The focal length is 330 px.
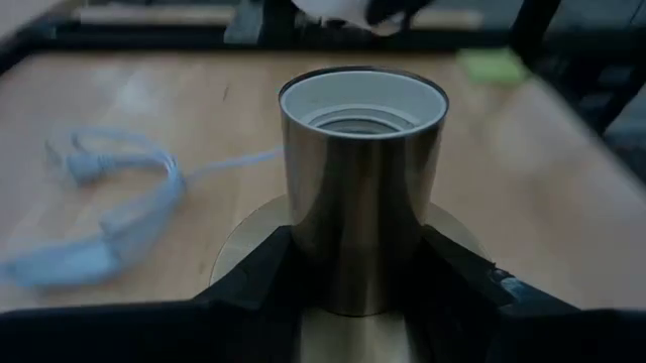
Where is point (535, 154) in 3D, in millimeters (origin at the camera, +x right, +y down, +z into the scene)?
(218, -31, 336)

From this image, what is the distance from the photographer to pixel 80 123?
1.161ft

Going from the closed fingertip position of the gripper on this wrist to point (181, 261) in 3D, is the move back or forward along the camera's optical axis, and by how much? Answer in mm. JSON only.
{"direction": "forward", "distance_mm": 132}

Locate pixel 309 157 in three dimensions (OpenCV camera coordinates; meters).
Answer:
(-0.003, -0.006, 0.071)

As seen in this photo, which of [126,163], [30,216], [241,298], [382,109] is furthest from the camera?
[126,163]

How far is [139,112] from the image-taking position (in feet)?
1.22

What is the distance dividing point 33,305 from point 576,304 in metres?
0.37

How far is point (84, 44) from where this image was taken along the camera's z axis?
0.47m

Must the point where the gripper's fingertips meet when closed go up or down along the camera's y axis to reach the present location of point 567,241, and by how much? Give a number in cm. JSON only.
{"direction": "down", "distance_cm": 2.7}

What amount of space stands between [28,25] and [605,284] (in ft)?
2.48

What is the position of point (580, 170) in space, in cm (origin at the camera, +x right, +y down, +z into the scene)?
(25.3, -1.4, 32.0)

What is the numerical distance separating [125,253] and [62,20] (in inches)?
18.42

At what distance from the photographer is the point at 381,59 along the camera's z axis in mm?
474

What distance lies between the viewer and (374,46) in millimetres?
480

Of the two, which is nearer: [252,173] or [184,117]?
[252,173]

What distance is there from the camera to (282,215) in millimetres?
114

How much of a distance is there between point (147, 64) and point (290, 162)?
47.0cm

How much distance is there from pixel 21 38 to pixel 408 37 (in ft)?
1.82

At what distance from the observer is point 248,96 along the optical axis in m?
0.40

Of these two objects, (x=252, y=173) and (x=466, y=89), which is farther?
(x=466, y=89)

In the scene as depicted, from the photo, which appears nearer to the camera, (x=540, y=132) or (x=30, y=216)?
(x=30, y=216)

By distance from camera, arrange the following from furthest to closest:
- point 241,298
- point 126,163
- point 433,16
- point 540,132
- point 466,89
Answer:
point 433,16 > point 466,89 > point 540,132 > point 126,163 > point 241,298

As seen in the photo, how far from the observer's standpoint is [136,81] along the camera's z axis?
41.7cm

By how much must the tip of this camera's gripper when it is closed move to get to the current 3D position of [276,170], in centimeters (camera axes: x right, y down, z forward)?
(-5.7, -3.2, 20.1)

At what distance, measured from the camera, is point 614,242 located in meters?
0.26

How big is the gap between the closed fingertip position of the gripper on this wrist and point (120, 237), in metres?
0.23

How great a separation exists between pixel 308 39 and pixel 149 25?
0.25m
